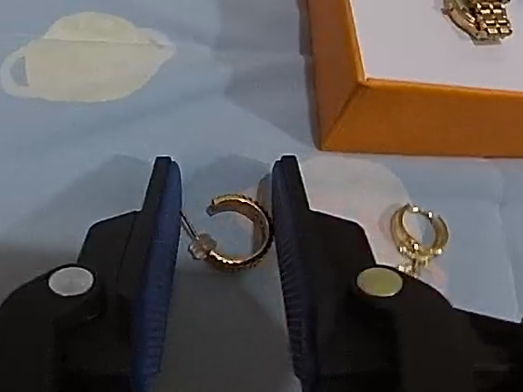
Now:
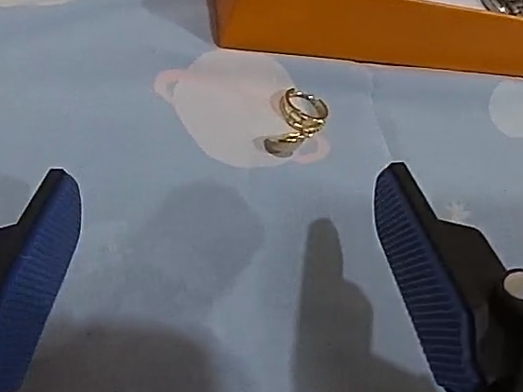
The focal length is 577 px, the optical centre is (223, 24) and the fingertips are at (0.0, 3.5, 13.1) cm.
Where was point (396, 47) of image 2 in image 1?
out of view
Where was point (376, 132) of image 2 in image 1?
[502, 258]
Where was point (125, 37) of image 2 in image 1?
[203, 142]
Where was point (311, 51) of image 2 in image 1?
[431, 151]
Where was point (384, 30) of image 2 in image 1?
out of view
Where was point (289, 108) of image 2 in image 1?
[401, 232]
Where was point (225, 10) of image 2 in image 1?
[331, 106]
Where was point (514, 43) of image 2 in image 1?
out of view
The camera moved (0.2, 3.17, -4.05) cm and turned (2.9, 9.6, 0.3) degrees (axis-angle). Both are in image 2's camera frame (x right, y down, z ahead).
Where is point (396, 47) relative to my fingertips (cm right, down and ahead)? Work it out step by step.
Same point in image 1: out of view, so can't triangulate
Estimated depth: about 18.9 cm
Right of the camera: about 5.9 cm
Down from the camera: about 0.7 cm
From the fingertips = (right, down, depth) - fingertips = (5.9, 0.7, 18.9) - (0.0, 3.5, 13.1) = (5.9, -2.8, 5.8) cm
Between the fingers? no
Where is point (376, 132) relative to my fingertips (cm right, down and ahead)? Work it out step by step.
Same point in image 1: (502, 258)
Lens distortion: too large to triangulate
Estimated depth: about 17.4 cm
Right of the camera: about 4.8 cm
Down from the camera: about 3.4 cm
From the fingertips = (right, down, depth) - fingertips = (4.8, 3.4, 17.4) - (0.0, 3.5, 13.1) = (4.8, -0.1, 4.3) cm
Between the fingers? no
